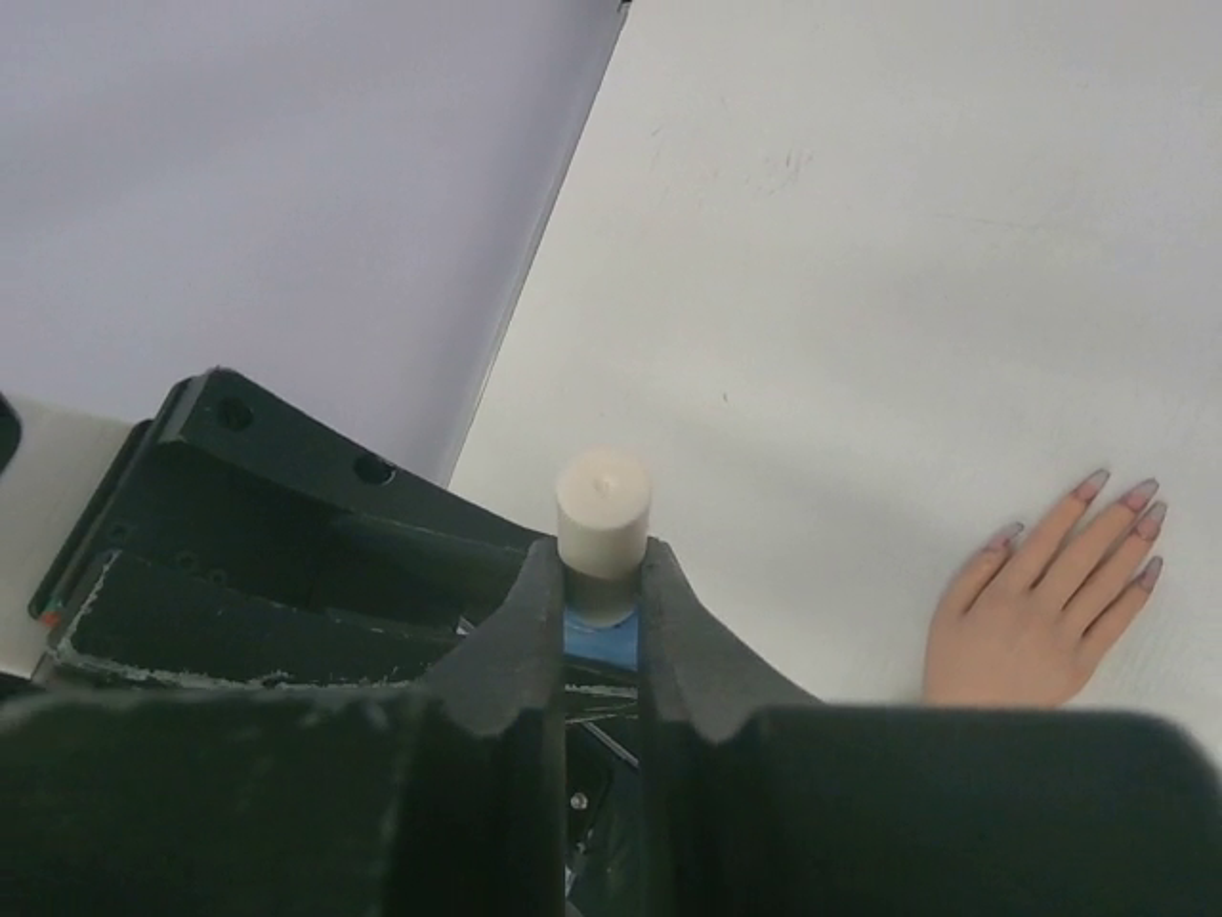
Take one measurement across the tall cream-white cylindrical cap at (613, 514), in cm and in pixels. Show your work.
Real size: about 1.4 cm
Edge pixels: (558, 514), (648, 514)
Apparent size = 648 - 558 = 90 px
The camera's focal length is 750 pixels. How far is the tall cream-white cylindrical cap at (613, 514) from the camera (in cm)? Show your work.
Distance from the camera = focal length * real size / apparent size = 750 * 1.4 / 90 = 11.7 cm
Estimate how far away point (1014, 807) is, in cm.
3.1
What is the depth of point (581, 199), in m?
0.764
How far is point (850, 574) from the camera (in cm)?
52.3
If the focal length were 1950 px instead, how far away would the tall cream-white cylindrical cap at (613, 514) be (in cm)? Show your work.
Distance from the camera = focal length * real size / apparent size = 1950 * 1.4 / 90 = 30.3 cm
